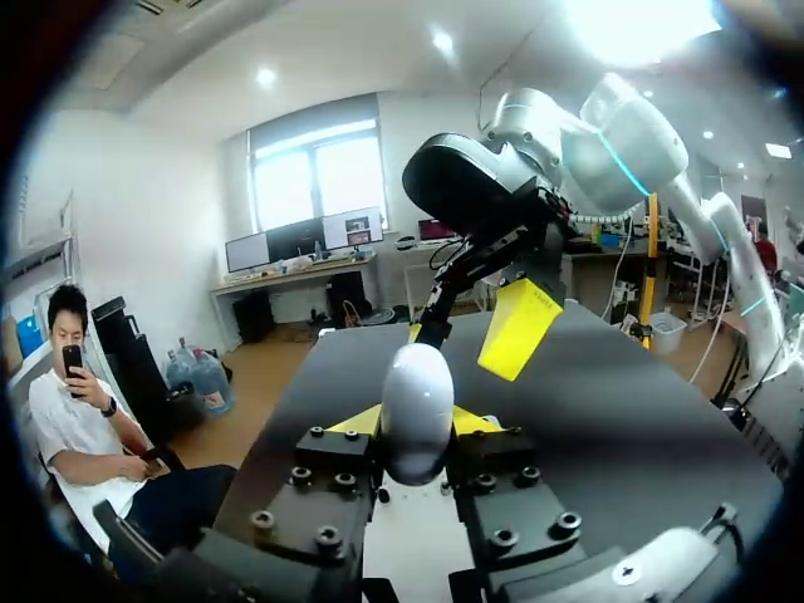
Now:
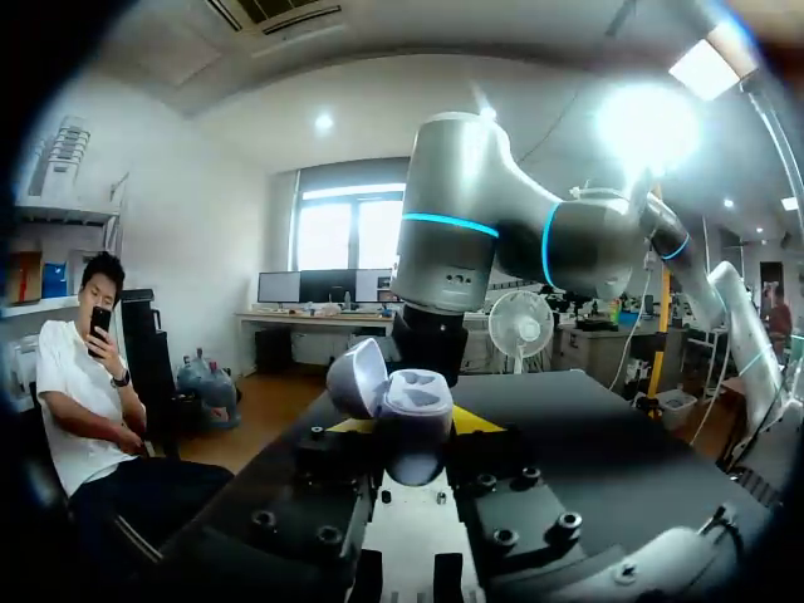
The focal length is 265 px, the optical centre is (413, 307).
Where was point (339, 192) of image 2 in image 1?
[293, 143]
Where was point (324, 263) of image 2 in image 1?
[289, 217]
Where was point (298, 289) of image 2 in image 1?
[266, 250]
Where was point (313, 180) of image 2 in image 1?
[264, 136]
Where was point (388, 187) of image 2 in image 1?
[344, 129]
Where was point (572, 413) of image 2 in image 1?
[573, 355]
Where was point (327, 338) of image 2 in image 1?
[304, 292]
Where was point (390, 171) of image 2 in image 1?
[343, 112]
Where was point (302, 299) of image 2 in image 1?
[272, 259]
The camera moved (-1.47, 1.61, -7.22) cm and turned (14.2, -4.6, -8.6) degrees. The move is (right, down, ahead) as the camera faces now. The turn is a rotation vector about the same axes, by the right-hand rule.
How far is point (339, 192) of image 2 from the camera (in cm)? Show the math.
In image 1: (293, 143)
Lens distortion: too large to triangulate
Estimated depth ≈ 293.2 cm
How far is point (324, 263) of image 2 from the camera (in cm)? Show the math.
In image 1: (289, 217)
Lens distortion: too large to triangulate
Estimated depth ≈ 301.7 cm
